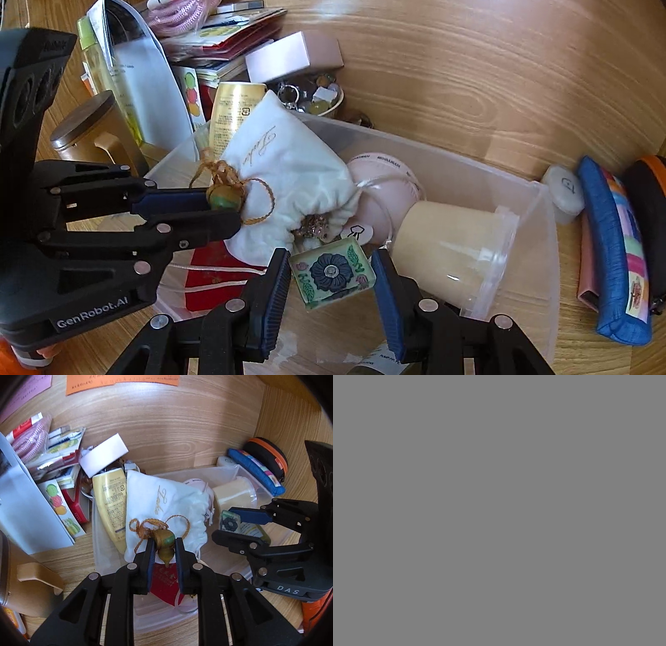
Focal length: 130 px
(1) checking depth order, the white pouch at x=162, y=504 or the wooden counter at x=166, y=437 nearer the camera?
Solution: the white pouch
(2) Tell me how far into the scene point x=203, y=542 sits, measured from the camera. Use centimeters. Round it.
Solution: approximately 14 centimetres
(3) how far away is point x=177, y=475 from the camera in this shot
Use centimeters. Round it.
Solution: approximately 18 centimetres
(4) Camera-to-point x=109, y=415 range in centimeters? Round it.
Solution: approximately 16 centimetres
